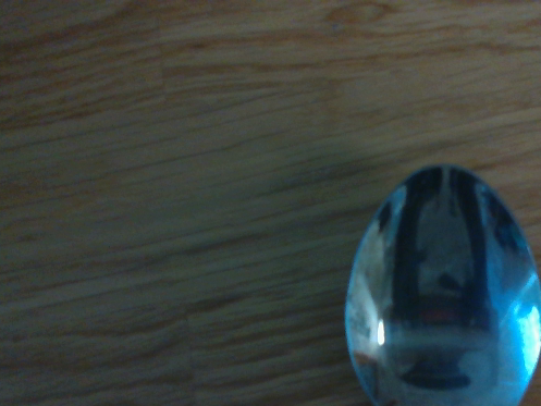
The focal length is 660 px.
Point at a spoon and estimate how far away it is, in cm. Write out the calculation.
Location: (446, 307)
Opposite edges: (348, 343), (540, 343)
Size in pixels = 540 - 348 = 192 px
Physical size ~ 4.0 cm
Distance from the camera = focal length * physical size / size in pixels = 660 * 4.0 / 192 = 13.8 cm
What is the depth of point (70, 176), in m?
0.168
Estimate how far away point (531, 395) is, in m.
0.152
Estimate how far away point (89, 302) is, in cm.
16.2
